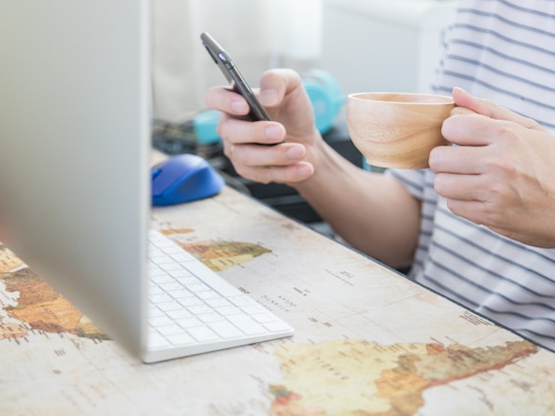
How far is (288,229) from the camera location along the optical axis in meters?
0.95

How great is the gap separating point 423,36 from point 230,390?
3.80 ft

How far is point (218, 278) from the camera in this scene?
769mm

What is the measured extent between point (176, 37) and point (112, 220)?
137 cm

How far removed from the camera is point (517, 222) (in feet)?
2.49

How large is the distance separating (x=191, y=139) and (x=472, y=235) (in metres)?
0.63

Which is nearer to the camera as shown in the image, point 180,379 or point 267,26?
point 180,379

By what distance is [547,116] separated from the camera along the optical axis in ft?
3.23

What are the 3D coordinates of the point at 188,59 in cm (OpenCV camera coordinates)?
(-21, -35, 184)

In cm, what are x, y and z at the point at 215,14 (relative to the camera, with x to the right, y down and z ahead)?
(-15, -45, 185)

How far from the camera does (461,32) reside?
114cm

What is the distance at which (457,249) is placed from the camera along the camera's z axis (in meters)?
1.06

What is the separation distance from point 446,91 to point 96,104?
723 mm

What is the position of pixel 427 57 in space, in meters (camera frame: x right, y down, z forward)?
(0.30, -0.30, 1.57)

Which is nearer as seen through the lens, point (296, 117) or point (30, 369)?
point (30, 369)

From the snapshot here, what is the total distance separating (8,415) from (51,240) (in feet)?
0.46

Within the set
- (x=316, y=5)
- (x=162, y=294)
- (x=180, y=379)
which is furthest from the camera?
(x=316, y=5)

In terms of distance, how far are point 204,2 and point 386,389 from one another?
142 centimetres

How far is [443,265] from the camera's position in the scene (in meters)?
1.08

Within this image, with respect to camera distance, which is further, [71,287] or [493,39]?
[493,39]

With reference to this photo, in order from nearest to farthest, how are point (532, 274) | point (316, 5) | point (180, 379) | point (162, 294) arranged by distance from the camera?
point (180, 379) → point (162, 294) → point (532, 274) → point (316, 5)

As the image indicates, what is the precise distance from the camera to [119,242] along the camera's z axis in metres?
0.52

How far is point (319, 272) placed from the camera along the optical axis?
801 mm
